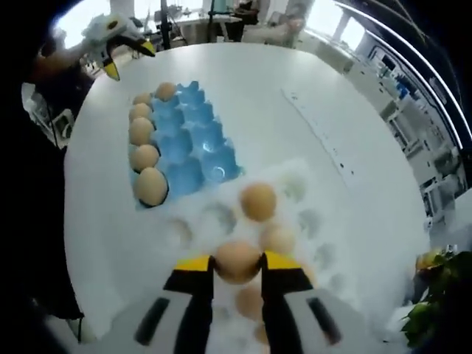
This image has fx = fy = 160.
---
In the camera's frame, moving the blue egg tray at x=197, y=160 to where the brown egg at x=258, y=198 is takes 0.072 meters right, 0.045 meters down and 0.024 meters back.
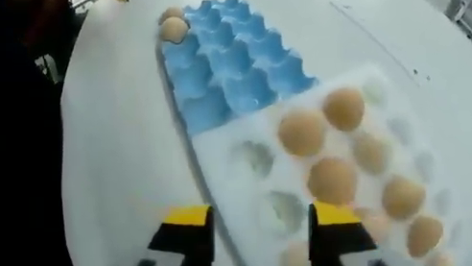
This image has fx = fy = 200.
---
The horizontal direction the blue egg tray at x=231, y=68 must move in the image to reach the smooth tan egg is right.
